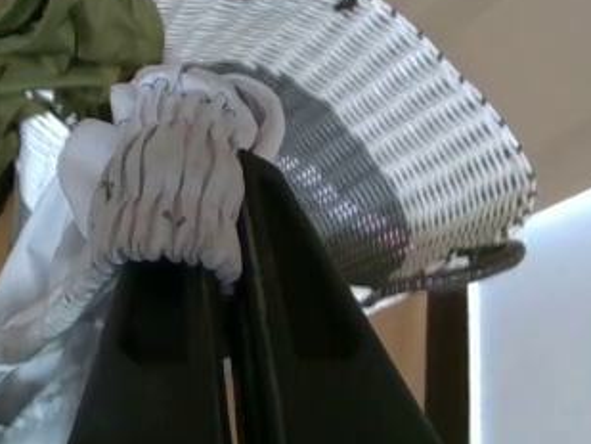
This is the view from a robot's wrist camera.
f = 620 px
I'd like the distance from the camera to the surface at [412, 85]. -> Approx. 70.8 cm.
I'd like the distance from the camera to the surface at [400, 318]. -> Approx. 117.7 cm.
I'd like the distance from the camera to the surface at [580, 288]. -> Approx. 98.0 cm.
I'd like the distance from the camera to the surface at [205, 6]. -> Approx. 54.8 cm.
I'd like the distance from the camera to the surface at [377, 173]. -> Approx. 77.8 cm.
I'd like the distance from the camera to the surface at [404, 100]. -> Approx. 72.1 cm.
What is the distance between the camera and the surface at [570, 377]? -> Approx. 95.2 cm.
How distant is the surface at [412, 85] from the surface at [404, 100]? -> Approx. 2.0 cm.
